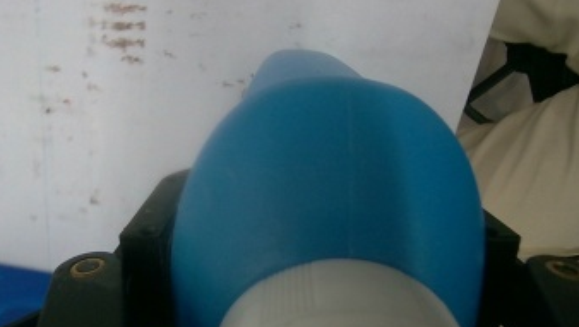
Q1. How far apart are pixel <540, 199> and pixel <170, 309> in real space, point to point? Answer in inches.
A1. ~16.4 in.

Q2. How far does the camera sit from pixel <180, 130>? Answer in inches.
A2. ~10.8 in.

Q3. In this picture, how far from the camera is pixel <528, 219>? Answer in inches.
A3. ~15.5 in.

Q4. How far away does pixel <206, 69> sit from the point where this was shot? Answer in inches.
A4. ~10.3 in.

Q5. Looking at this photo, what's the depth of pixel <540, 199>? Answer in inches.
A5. ~15.3 in.

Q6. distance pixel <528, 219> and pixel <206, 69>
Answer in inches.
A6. ~13.9 in.

